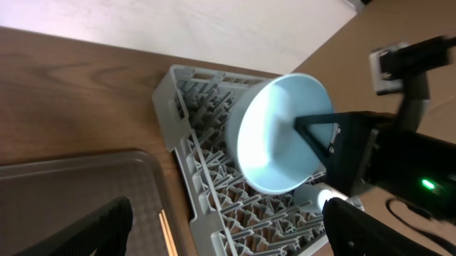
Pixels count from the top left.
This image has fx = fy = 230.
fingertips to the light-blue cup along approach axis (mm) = 154
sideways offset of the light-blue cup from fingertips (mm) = 56 right
